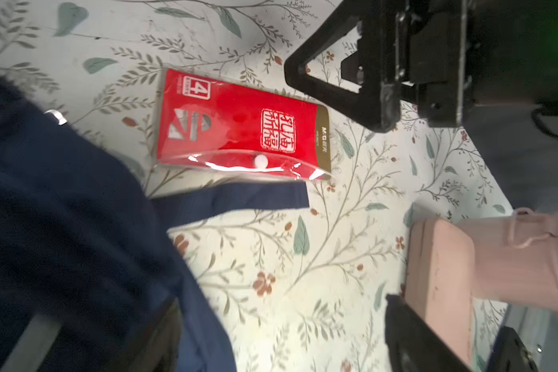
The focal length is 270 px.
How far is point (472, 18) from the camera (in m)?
0.117
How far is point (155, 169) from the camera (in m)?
0.209
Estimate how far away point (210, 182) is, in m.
0.225
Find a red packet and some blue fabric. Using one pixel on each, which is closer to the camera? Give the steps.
Red packet: at (229, 126), depth ≈ 23.4 cm
Blue fabric: at (2, 176), depth ≈ 11.4 cm
Comparison: 11.4 < 23.4
Answer: blue fabric
